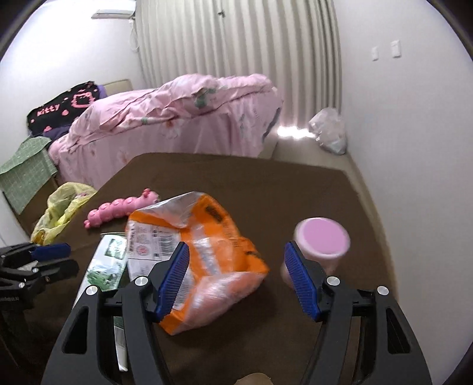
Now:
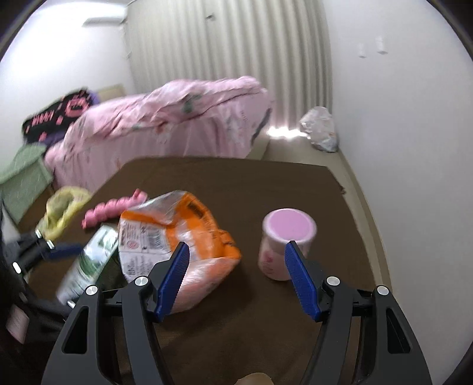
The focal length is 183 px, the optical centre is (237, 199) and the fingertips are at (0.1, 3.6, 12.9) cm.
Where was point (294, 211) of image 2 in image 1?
[326, 221]
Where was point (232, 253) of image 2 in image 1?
[258, 266]
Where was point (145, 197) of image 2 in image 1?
[155, 197]
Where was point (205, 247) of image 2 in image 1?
[225, 256]
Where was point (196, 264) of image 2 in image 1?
[218, 278]
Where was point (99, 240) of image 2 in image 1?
[106, 246]
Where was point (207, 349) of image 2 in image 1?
[230, 369]
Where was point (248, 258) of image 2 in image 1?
[273, 272]
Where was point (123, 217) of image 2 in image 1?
[132, 219]
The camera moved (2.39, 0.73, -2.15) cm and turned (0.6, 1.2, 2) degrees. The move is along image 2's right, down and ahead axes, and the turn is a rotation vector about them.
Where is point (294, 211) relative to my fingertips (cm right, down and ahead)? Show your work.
Match in image 1: (326, 221)
Lens distortion: too large to triangulate
Depth ~ 18.1 cm
Right of the camera ~ 5.9 cm
Down from the camera ~ 1.2 cm
Offset = (right, down, depth) - fingertips = (5.9, 1.2, 18.1) - (0.1, 3.6, 12.9) = (5.8, -2.4, 5.2) cm
Would the fingertips close on that exact spot? no
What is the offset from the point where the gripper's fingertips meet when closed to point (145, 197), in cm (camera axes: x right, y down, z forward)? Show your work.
Match in image 1: (155, 197)
Lens distortion: small
Corrected for the turn = (155, 197) rotated by (-0.6, -1.2, -2) degrees = (150, 202)
Shift in x = 150 - 145 = 5 px, too small to triangulate
Depth ~ 27.3 cm
Right of the camera ~ -15.0 cm
Down from the camera ~ -0.3 cm
Offset = (right, down, depth) - fingertips = (-15.0, -0.3, 27.3) - (0.1, 3.6, 12.9) = (-15.1, -3.9, 14.4) cm
Would the fingertips close on that exact spot? no
